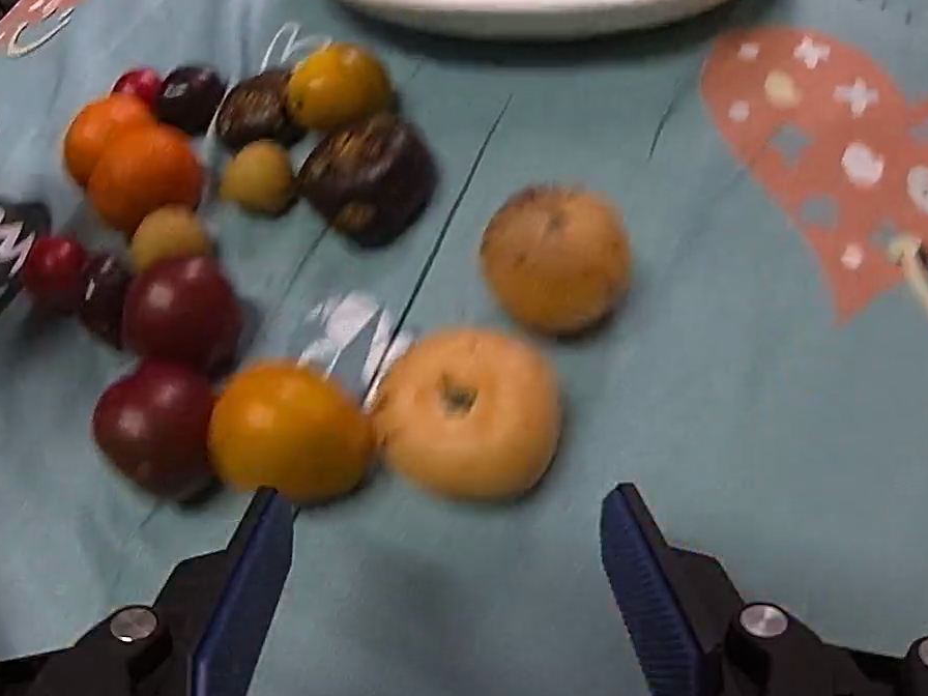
[INFO] width of the pale yellow-brown fruit at <558, 247>: 3.9 cm
[INFO] measured depth of the orange fruit at <149, 167>: 20.8 cm
